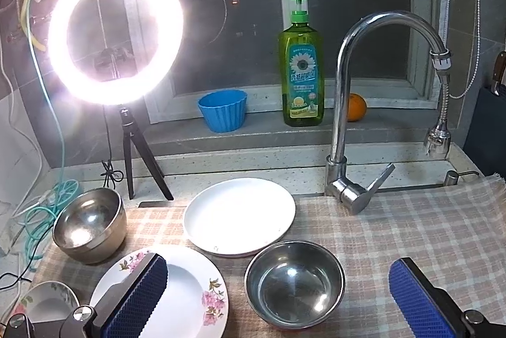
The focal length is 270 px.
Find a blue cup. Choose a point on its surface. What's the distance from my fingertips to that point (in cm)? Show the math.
Where the fingertips would meet: pixel (278, 254), depth ≈ 12.9 cm
Blue cup: pixel (223, 110), depth ≈ 54.3 cm
Ahead = object depth - fingertip depth = 54.3 - 12.9 = 41.4 cm
Right of the fingertips ≈ -11.0 cm
Down from the fingertips ≈ -18.1 cm
Distance = √(ahead² + right² + down²) = √(41.4² + (-11.0)² + (-18.1)²) = 46.5 cm
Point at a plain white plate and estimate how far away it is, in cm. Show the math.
Position in the image: (239, 216)
Opposite edges: (183, 228), (295, 206)
Apparent size = √((295 - 183)² + (228 - 206)²) = 114 px
Physical size ≈ 18.1 cm
Depth = focal length · physical size / apparent size = 270 · 18.1 / 114 = 42.9 cm
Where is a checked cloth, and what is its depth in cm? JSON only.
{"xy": [428, 237], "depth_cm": 37.7}
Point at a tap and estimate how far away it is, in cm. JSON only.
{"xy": [342, 93], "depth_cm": 36.7}
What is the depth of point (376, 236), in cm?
39.1
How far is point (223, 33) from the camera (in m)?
0.56
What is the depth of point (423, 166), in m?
0.58
